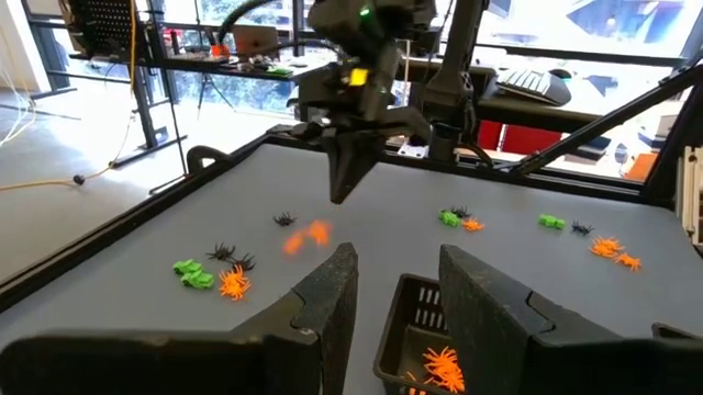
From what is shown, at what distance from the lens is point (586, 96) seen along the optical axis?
1.081m

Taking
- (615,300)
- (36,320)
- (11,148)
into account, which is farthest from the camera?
(11,148)

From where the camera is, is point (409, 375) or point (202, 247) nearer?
point (409, 375)

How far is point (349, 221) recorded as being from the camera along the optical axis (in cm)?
51.3

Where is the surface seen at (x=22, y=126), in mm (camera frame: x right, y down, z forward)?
(-2943, -659, 3120)

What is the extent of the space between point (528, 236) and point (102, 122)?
154.58 inches

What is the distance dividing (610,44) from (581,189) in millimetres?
2981

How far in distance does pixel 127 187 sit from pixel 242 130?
1.182 metres

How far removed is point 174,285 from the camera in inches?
14.92

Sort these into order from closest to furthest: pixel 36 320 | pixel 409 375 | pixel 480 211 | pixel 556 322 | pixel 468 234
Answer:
pixel 556 322
pixel 409 375
pixel 36 320
pixel 468 234
pixel 480 211

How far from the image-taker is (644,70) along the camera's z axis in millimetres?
2778

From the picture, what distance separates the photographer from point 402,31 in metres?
0.408

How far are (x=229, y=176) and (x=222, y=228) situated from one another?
0.165 metres

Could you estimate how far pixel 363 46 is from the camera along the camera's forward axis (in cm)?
37.5

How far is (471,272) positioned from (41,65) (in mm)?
4967

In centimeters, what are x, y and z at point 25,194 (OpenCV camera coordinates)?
(-202.1, -3.9, 216.3)

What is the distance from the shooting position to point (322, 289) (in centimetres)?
7.5

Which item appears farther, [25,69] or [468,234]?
[25,69]

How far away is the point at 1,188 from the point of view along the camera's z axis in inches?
87.09

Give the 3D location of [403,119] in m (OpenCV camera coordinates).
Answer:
(0.047, -0.078, 0.339)

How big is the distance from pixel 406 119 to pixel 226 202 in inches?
12.74

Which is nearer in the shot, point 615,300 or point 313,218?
point 615,300

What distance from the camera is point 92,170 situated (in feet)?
8.128
